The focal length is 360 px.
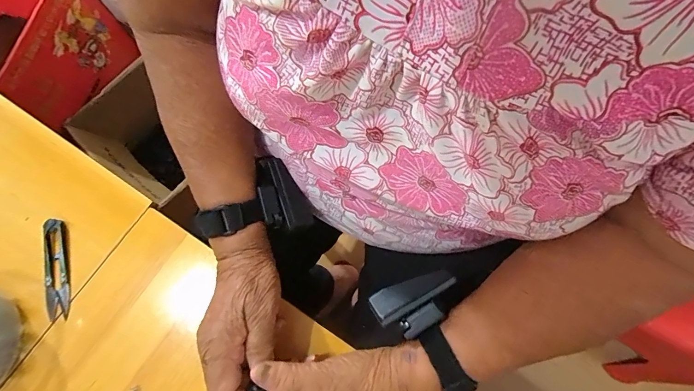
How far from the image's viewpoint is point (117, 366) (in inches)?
13.59

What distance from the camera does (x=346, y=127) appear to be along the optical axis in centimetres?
23.0

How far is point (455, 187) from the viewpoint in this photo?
0.23m

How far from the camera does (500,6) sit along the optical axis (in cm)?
13.9

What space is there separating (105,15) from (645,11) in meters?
0.99

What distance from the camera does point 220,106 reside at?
305mm

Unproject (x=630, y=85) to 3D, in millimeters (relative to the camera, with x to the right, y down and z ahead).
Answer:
(113, -44, 146)

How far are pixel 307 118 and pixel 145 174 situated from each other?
2.353ft

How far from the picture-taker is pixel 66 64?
0.74 meters

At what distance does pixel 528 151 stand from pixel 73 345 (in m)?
0.42

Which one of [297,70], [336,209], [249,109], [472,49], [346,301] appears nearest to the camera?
[472,49]

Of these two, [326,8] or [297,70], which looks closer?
[326,8]

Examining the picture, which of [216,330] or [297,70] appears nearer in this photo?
[297,70]

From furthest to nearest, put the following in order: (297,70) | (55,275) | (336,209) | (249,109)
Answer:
(55,275) → (336,209) → (249,109) → (297,70)

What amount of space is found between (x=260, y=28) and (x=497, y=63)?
12.3 centimetres

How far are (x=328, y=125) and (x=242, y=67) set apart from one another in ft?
0.20

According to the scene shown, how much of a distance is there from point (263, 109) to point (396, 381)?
0.22m

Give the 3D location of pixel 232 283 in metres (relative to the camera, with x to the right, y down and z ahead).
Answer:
(-0.095, 0.073, 0.303)

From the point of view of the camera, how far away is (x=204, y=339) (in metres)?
0.29

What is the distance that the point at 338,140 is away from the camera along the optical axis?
0.796ft

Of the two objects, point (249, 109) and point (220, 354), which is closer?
point (249, 109)

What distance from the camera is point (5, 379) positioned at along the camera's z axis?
13.53 inches

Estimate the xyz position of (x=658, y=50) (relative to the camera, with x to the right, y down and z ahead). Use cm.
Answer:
(11.1, -5.2, 13.0)
